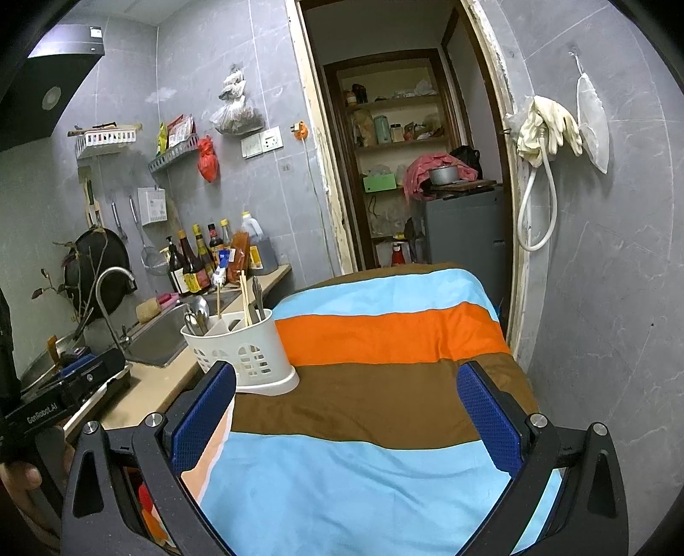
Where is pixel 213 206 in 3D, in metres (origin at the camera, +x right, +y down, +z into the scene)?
(-0.560, -0.352, 0.992)

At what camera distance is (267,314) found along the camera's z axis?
389 mm

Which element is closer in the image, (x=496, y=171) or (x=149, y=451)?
(x=149, y=451)

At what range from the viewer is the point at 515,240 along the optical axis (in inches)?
34.34

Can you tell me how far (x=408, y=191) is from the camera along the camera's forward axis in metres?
1.894

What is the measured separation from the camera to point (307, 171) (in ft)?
2.895

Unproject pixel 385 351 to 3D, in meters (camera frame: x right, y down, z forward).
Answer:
(0.071, 0.108, 0.436)

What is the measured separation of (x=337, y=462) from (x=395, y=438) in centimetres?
7.4

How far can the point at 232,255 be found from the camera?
926 millimetres

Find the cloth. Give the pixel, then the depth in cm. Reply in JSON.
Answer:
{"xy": [384, 342], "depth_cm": 46.1}

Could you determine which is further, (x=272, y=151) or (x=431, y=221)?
(x=431, y=221)

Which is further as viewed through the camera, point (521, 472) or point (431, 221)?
point (431, 221)

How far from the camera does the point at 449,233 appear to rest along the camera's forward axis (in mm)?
1220

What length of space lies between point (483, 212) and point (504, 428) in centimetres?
134.3

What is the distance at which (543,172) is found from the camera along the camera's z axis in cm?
66.6

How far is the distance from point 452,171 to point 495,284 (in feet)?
2.303

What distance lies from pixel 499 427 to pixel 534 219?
1.007 m

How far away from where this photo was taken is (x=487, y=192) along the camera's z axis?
3.666 ft

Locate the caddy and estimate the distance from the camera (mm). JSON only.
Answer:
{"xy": [243, 347], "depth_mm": 357}
